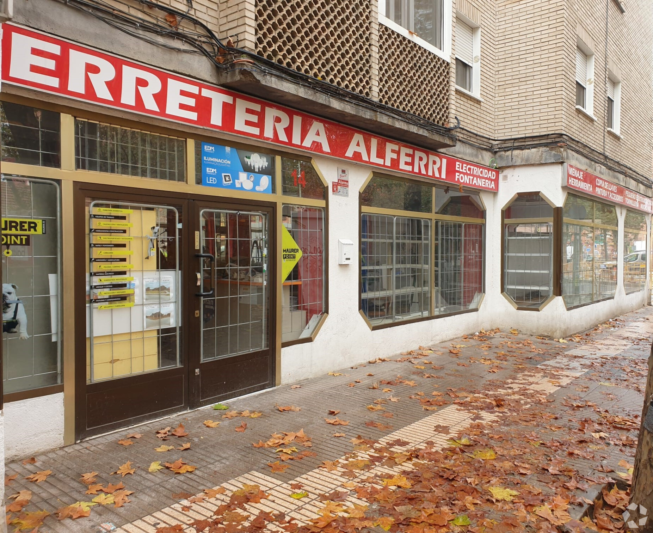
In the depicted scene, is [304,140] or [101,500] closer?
[101,500]

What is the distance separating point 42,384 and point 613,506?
4.60 m

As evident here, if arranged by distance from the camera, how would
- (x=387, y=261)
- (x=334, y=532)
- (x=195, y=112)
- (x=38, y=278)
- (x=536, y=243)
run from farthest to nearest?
(x=536, y=243), (x=387, y=261), (x=195, y=112), (x=38, y=278), (x=334, y=532)

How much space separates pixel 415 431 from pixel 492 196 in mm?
7573

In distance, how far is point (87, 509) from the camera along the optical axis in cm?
347

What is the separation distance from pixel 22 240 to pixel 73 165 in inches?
30.3

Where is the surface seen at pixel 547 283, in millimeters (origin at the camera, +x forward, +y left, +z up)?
(10977, -4707, -371)

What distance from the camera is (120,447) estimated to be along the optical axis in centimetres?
451

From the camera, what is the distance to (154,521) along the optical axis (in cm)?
336

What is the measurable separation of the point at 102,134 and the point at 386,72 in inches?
182

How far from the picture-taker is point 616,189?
13.4 meters

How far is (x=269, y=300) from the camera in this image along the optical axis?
637cm

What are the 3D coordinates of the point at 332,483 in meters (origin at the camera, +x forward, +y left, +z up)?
(3.94, -0.04, -1.65)

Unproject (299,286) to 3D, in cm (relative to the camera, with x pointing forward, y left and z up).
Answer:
(687, 37, -26)

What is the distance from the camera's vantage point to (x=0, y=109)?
4.07 meters

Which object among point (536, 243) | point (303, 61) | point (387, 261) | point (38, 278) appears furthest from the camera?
point (536, 243)

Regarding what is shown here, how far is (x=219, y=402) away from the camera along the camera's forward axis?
5820 mm

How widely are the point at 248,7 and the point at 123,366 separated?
3910mm

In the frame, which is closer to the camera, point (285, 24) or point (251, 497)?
point (251, 497)

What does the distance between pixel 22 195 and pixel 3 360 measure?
53.0 inches

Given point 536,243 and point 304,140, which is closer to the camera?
point 304,140

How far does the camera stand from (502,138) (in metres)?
11.2

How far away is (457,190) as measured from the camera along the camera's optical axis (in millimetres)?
10234
